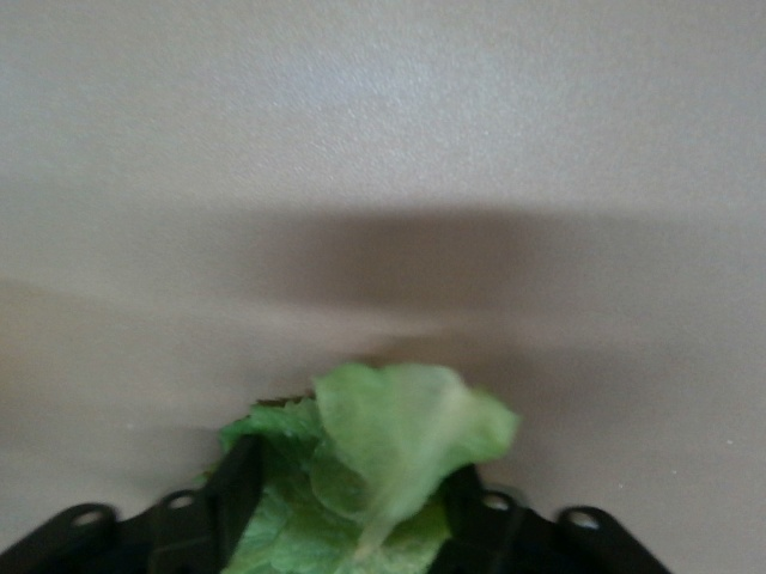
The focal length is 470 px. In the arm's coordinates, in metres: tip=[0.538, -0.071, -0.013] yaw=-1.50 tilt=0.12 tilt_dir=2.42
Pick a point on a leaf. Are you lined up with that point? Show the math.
Leaf: pixel (385, 452)
Where the gripper would land: (355, 457)
Gap right in the picture ≈ 0.014 m
Gap up in the picture ≈ 0.025 m
Picture right, in the arm's axes = (cos(yaw), sin(yaw)) = (cos(-1.50), sin(-1.50)) = (0.071, -0.997)
Picture up, in the arm's axes = (-sin(yaw), cos(yaw)) = (0.997, 0.071)
Move = gap right × picture right + gap up × picture up = 0.014 × (0.071, -0.997) + 0.025 × (0.997, 0.071) = (0.026, -0.012) m
Target = tip + move = (0.538, -0.071) + (0.026, -0.012) = (0.564, -0.083) m
Length of the move = √(0.026² + (-0.012)²) = 0.029 m
Lined up (within 0.02 m)? 0.029 ≥ 0.02, so no
